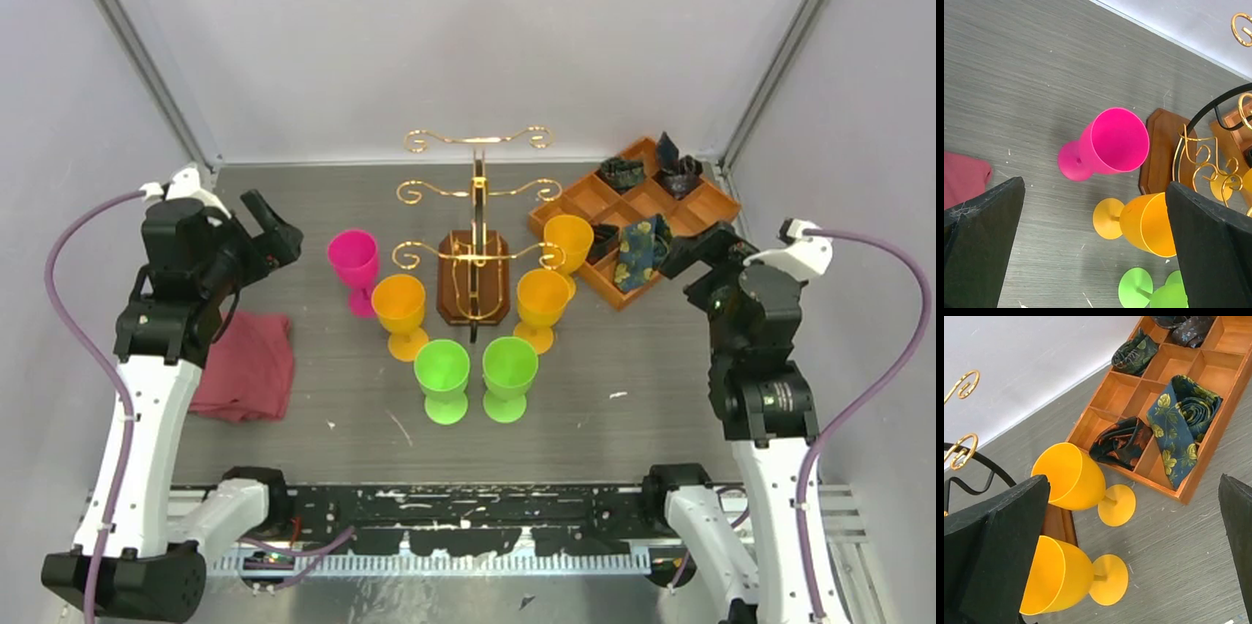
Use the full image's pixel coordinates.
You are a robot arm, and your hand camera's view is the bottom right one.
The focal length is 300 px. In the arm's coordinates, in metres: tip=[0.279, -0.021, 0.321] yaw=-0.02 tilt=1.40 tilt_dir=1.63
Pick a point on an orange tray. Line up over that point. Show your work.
Orange tray: pixel (1231, 406)
Where the gripper would land: (1235, 562)
Error right in the image ≈ 0.033 m
Error up in the image ≈ 0.230 m
Image right, in the arm's axes = (cos(yaw), sin(yaw)) = (cos(-0.02), sin(-0.02)) = (1.000, -0.020)
Image up, in the arm's axes = (-sin(yaw), cos(yaw)) = (0.020, 1.000)
Move = error right × image right + error up × image up = 0.033 × (1.000, -0.020) + 0.230 × (0.020, 1.000) = (0.038, 0.229) m
Goal = tip + move = (0.279, -0.021) + (0.038, 0.229) = (0.317, 0.208) m
Distance to move = √(0.038² + 0.229²) = 0.232 m
Lined up to begin with (within 0.02 m)? 0.232 ≥ 0.02, so no
